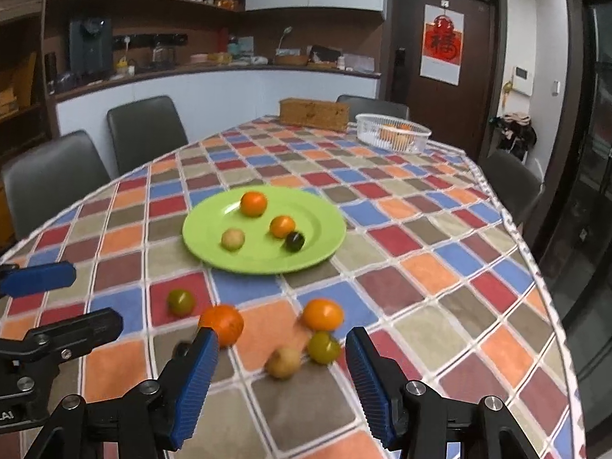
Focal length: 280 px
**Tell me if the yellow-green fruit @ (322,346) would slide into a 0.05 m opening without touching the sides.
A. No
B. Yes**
B

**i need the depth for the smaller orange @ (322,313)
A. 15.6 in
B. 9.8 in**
B

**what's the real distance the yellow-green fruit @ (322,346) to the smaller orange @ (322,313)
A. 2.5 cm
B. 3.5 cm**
B

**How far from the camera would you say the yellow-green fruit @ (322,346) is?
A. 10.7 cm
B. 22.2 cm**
B

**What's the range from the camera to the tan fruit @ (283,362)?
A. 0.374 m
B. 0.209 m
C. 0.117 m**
B

